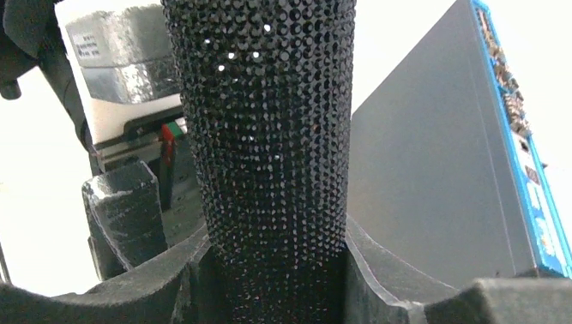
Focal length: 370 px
Let me know the depth of the surface at (150, 51).
=> 95mm
How far does the surface at (500, 174) lie from the point of view of this shot?
=> 308mm
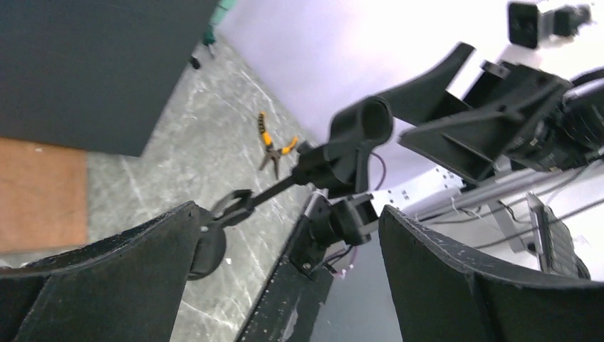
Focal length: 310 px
Let me know the depth of the surface at (57, 315).
=> 62mm
How far does the surface at (129, 279) lie from the point of view of this shot?
=> 88mm
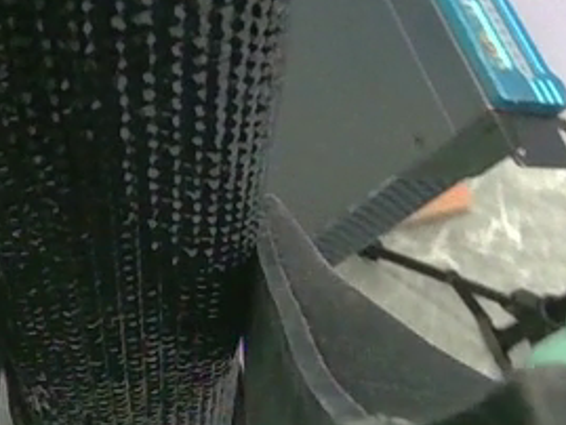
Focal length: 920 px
Let me know the depth of the surface at (154, 89).
=> 82mm
How far does the surface at (51, 120) lie from the point of view of this shot?
=> 82mm
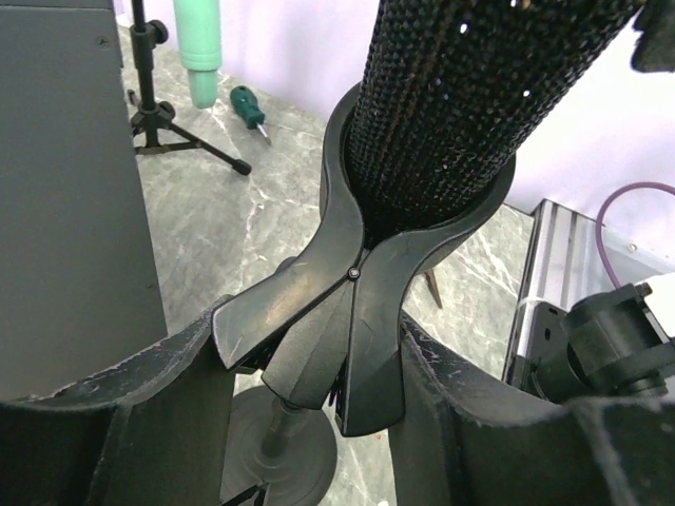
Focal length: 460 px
Let me know the depth of the surface at (555, 180).
=> 634mm
How far does the surface at (639, 129) lie from the point of view of this shot?
=> 544mm
